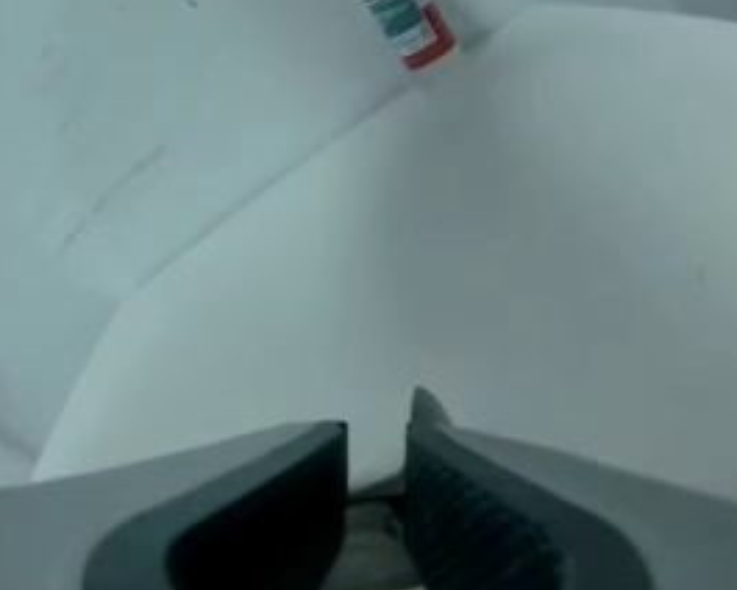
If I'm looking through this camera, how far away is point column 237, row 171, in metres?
0.573
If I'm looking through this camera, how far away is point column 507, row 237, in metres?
0.252
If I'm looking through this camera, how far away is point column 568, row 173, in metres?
0.248
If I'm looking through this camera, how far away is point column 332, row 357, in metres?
0.285
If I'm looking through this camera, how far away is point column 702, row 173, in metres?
0.183
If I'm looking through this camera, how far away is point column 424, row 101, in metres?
0.458
